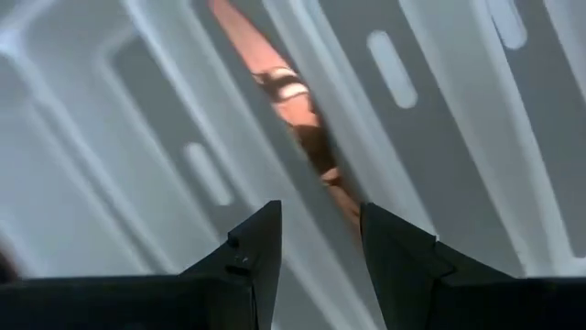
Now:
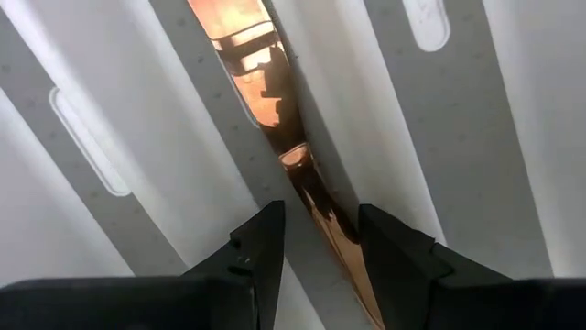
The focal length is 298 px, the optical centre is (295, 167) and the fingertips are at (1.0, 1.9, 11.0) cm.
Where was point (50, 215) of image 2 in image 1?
[184, 220]
